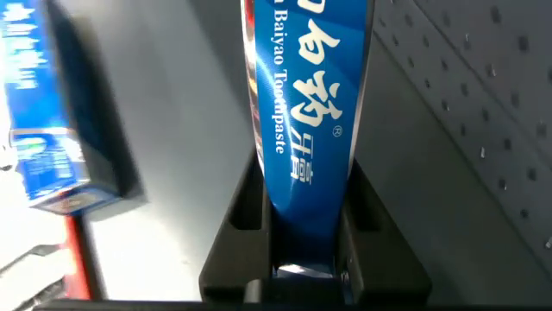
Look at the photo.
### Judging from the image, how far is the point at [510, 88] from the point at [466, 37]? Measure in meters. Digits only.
0.048

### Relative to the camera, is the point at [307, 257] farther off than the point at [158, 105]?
no

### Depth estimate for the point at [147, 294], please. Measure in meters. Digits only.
0.181

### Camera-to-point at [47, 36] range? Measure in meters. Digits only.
0.202

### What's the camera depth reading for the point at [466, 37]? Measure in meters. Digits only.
0.211

